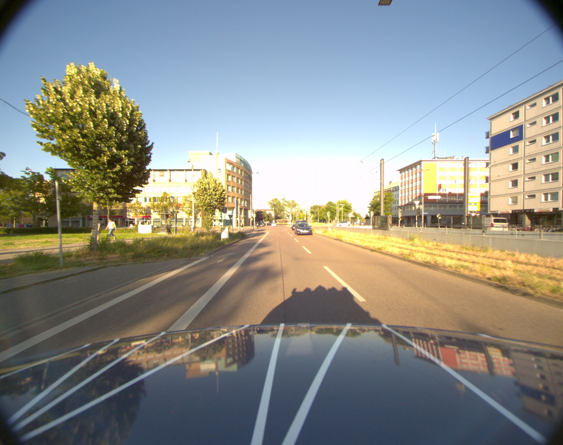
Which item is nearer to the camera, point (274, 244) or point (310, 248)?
point (310, 248)

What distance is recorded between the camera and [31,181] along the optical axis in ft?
107

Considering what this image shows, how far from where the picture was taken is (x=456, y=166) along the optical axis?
6672 centimetres

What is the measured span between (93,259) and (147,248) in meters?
2.02

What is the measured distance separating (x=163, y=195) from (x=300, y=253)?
6630cm

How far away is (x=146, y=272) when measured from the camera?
7.03 m

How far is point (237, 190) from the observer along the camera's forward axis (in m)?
68.6

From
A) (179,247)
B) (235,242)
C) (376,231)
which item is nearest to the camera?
(179,247)

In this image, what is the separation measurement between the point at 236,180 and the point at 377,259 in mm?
65435

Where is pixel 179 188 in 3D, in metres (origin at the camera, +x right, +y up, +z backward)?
(-35.29, 12.41, -67.45)

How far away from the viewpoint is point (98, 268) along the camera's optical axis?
7.04 metres

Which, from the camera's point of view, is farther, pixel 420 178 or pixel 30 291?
pixel 420 178

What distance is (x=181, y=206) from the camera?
222 feet

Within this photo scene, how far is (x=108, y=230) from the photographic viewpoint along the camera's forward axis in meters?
15.2

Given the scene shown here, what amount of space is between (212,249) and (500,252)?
13.9 meters

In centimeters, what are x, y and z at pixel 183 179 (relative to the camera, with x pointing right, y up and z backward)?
(-3394, 1548, -6775)

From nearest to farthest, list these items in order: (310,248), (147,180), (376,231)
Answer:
(147,180)
(310,248)
(376,231)

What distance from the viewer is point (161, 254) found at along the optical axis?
967 cm

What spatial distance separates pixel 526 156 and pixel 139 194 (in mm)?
51255

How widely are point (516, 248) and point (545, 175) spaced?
37.5 meters

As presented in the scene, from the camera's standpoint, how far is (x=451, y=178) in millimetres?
66805

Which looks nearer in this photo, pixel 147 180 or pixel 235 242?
pixel 147 180

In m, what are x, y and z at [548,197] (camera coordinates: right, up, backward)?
(38.70, 3.90, -28.74)
